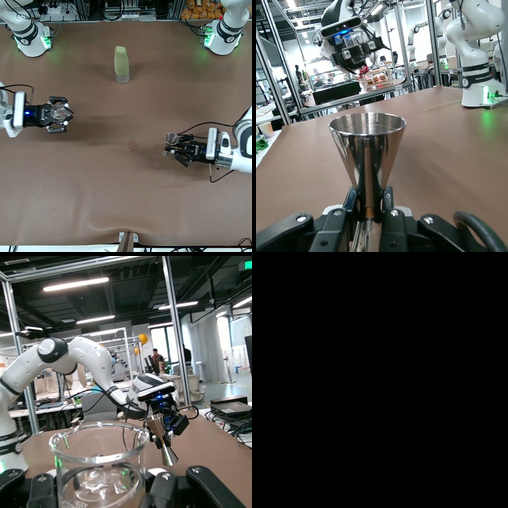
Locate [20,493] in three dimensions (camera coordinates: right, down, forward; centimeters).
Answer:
(-5.2, 5.4, 9.7)

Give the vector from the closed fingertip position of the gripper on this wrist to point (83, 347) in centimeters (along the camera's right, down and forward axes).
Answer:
(-15.5, -19.8, 63.6)

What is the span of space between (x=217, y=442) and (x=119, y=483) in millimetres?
926

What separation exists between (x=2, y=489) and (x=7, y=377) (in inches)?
34.66

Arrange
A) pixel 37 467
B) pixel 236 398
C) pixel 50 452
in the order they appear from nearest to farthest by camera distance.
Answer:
pixel 37 467 < pixel 50 452 < pixel 236 398

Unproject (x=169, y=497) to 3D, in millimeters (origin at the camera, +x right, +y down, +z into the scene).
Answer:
(21, 56, 98)

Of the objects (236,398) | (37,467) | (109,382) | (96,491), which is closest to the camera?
(96,491)

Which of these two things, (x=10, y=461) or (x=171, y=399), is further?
(x=10, y=461)

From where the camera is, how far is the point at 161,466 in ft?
2.51

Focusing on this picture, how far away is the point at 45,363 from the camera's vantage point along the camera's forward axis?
0.84 m

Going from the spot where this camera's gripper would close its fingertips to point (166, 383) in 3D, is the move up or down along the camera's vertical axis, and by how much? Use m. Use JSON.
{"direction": "up", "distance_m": 0.056}

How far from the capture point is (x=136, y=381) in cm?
72.8

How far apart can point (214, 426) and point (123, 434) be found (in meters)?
1.09

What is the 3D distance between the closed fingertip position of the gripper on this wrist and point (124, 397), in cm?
60.7

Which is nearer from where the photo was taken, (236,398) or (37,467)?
(37,467)

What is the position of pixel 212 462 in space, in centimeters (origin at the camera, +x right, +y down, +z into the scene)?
(31.4, 29.5, 73.8)

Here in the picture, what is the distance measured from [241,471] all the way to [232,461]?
7.2 centimetres

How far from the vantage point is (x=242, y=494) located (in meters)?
0.56

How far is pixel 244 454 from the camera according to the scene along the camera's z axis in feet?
2.50

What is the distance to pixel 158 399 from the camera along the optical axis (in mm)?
641

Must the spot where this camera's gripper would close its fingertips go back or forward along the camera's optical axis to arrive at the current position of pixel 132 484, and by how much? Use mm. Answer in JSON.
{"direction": "back", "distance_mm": 65}

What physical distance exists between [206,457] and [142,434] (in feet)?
2.52

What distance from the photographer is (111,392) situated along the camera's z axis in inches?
30.77

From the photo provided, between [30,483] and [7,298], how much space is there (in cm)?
171.2

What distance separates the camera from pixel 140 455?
105 millimetres

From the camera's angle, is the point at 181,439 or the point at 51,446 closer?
the point at 51,446

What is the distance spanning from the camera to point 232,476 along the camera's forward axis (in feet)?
2.11
